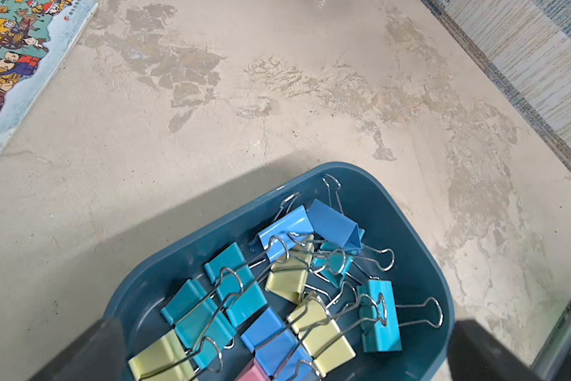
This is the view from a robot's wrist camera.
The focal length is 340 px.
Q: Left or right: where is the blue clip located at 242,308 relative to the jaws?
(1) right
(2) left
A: 2
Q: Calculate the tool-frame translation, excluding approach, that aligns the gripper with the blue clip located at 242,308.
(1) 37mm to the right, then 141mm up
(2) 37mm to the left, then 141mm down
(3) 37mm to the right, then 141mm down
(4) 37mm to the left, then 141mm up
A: 2
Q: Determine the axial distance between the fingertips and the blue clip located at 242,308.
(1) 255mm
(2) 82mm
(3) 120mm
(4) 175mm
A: 3
